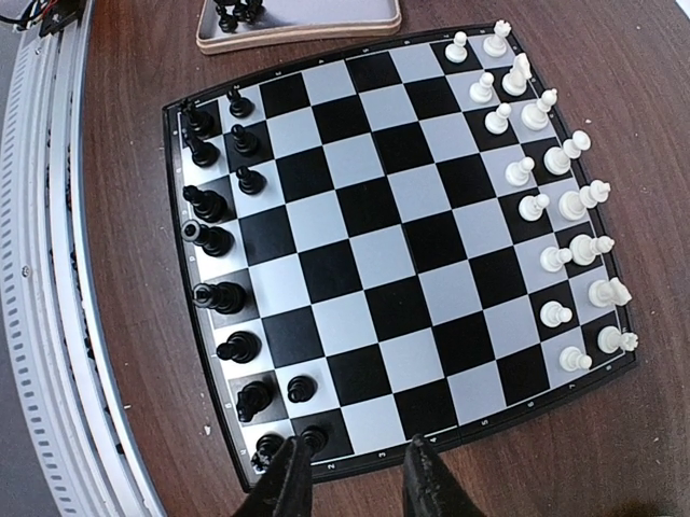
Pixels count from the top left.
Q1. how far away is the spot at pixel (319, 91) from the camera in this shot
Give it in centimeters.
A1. about 23.2 centimeters

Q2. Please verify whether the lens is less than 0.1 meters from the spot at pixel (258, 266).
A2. no

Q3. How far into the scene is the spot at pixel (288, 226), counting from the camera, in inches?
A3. about 8.6 inches

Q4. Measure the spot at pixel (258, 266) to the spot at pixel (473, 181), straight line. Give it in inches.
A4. about 5.6 inches

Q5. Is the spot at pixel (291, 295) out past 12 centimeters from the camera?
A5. yes

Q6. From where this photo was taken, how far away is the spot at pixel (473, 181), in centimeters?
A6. about 21.7 centimeters

